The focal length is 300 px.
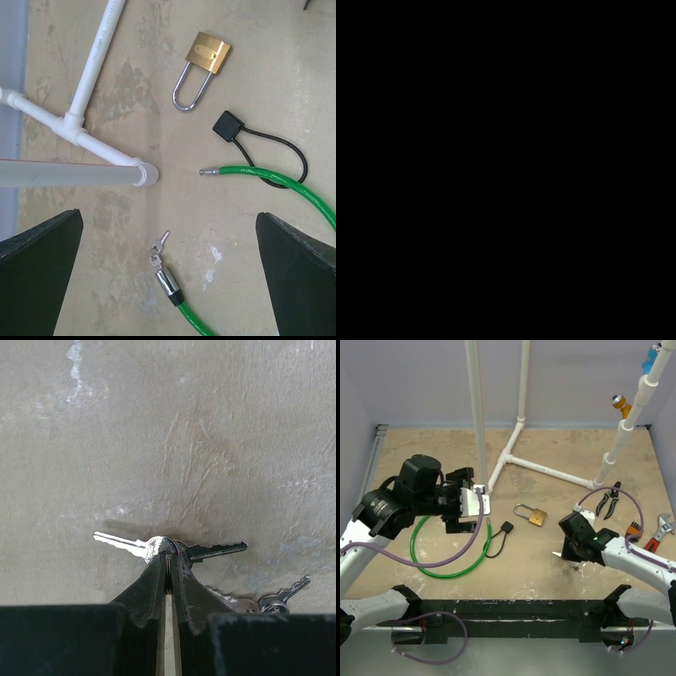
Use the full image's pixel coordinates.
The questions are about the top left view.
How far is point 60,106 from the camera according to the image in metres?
0.596

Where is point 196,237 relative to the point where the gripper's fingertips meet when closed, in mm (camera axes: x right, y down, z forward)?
(43, 79, 303)

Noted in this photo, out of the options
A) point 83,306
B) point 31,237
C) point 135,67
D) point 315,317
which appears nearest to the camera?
point 315,317

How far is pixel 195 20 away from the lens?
0.457 metres

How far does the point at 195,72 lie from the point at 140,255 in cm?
30.7

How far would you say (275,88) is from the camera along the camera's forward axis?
0.397 m

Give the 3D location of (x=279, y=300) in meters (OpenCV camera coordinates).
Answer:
(0.043, 0.051, 0.112)

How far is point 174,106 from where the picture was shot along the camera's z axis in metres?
0.465

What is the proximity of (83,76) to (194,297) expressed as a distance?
408mm

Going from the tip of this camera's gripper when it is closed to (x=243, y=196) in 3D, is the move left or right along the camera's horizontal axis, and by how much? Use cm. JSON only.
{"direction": "right", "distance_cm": 10.6}

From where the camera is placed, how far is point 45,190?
24.24 inches

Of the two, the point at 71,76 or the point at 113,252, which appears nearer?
the point at 113,252

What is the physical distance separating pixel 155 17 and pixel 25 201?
44.9cm

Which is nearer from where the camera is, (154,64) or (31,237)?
(31,237)

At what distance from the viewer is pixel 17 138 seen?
667mm

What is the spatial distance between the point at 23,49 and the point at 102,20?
25.2 centimetres

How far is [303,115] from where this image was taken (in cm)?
37.9

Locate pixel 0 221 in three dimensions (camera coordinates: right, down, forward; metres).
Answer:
(-0.361, 0.116, 0.663)

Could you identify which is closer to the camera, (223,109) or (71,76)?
(223,109)

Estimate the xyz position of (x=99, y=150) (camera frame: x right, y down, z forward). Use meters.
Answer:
(-0.113, -0.028, 0.509)

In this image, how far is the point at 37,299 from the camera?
0.346 ft

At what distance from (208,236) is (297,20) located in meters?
0.319

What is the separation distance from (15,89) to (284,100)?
1.816 feet

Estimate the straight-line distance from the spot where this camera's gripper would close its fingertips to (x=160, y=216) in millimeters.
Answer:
338

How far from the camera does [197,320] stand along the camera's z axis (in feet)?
1.447

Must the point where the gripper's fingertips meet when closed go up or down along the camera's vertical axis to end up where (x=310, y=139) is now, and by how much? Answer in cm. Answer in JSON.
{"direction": "up", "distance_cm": 6.3}

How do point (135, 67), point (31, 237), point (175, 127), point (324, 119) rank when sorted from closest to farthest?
1. point (31, 237)
2. point (324, 119)
3. point (175, 127)
4. point (135, 67)
